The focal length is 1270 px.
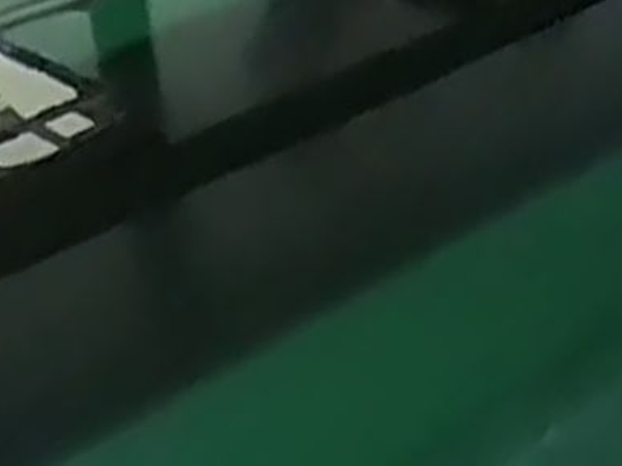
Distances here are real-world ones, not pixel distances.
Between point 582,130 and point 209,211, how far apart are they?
1.372 feet

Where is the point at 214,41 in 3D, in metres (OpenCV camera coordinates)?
(-0.144, -0.288, 1.917)

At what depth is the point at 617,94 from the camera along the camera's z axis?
112.9cm

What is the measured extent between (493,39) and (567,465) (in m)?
0.65

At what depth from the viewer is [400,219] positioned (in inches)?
53.78

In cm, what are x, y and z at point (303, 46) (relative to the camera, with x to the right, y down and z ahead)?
(-1.0, -26.5, 180.4)

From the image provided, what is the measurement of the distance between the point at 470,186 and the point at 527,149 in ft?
0.29

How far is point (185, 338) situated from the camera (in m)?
1.39

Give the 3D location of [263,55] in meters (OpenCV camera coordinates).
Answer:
(-0.070, -0.262, 1.885)

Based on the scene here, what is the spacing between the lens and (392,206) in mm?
1360

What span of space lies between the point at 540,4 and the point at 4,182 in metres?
0.53

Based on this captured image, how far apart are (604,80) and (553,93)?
0.208 ft

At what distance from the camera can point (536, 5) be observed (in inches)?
44.42

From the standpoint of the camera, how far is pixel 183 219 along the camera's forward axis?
1388 mm

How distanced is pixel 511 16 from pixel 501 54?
4.7cm

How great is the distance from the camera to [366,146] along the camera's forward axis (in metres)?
1.34

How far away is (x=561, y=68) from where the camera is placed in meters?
1.16

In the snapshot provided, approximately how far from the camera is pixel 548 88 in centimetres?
117.9
